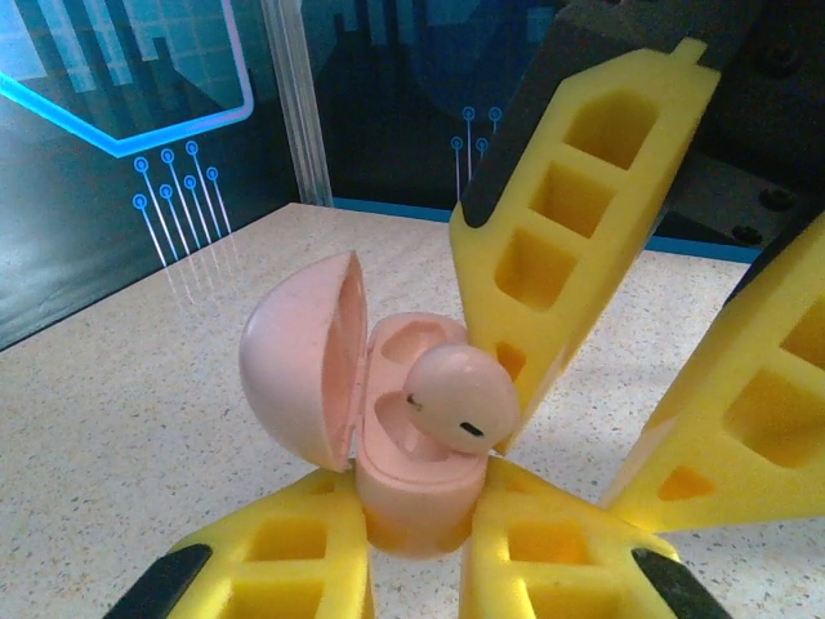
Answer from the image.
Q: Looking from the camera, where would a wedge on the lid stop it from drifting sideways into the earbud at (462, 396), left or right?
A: Right.
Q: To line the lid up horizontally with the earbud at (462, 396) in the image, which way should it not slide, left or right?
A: Left.
